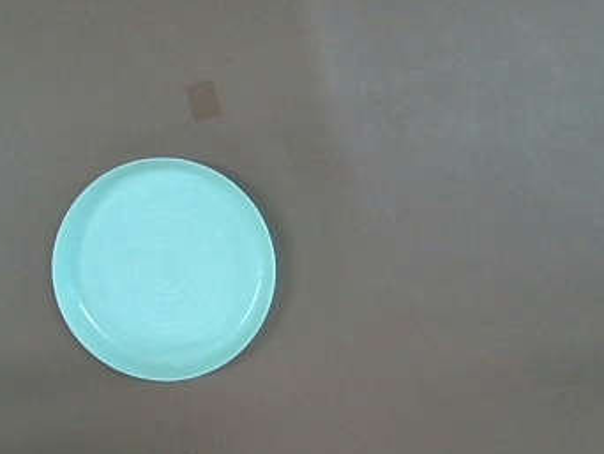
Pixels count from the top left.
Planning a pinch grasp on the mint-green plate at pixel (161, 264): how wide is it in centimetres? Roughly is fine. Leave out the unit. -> 19
